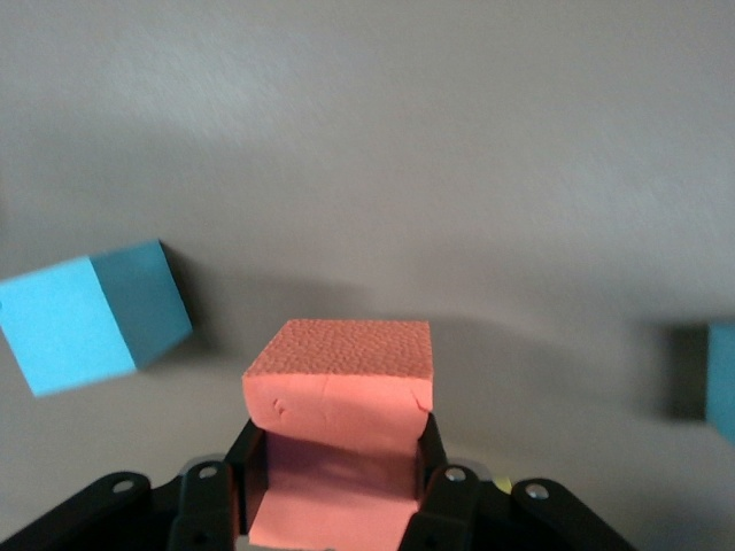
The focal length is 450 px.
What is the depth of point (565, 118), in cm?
23.0
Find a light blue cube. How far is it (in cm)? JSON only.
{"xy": [85, 320], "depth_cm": 21.5}
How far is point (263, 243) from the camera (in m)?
0.260
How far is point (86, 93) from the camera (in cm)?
25.1
